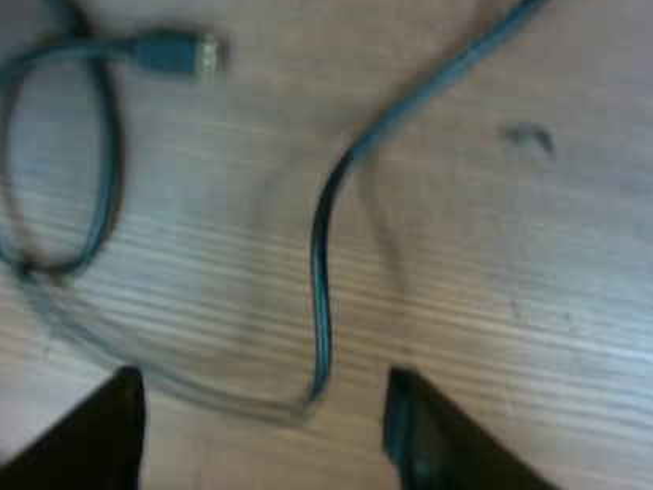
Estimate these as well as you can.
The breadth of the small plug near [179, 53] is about 0.6 in.
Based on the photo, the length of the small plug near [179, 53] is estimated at 1.3 in.
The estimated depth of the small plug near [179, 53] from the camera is 7.0 in.
